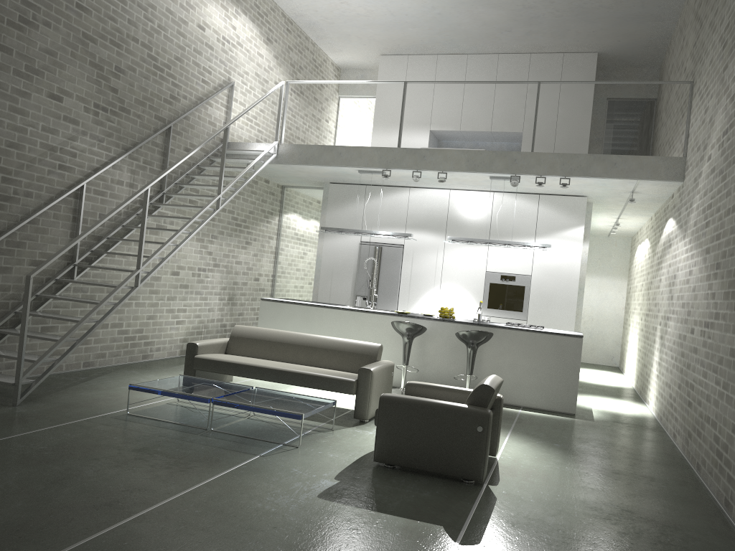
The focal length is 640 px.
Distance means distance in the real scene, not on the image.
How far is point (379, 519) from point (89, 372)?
4892 mm

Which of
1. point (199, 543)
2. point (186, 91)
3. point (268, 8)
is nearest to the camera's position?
point (199, 543)

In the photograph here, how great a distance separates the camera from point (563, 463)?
17.7ft

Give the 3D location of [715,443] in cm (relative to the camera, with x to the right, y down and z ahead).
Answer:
(274, 132, 501)

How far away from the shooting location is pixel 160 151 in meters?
8.40

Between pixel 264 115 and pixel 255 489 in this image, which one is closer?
pixel 255 489

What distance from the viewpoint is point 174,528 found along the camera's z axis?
10.8ft

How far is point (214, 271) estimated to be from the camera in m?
9.93

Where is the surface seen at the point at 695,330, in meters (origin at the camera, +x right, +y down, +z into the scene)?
(3.22, 0.54, 6.25)

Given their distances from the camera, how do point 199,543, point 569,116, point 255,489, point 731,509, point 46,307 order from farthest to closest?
1. point 569,116
2. point 46,307
3. point 731,509
4. point 255,489
5. point 199,543

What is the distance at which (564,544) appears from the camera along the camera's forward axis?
3.61 meters

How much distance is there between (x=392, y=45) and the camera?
12409mm

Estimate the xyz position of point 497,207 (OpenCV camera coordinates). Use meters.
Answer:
(2.04, -1.07, 10.03)

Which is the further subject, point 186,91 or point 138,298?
point 186,91

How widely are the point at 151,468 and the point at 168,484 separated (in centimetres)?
34

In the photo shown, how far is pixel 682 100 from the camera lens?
28.6 feet

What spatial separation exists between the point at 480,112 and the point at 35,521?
35.5ft

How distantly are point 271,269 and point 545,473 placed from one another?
768cm

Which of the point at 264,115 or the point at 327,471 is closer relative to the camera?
the point at 327,471

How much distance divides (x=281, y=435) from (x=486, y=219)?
19.1 ft

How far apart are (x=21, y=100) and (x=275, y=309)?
162 inches

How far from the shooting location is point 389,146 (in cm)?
1285

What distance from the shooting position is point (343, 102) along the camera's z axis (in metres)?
14.1
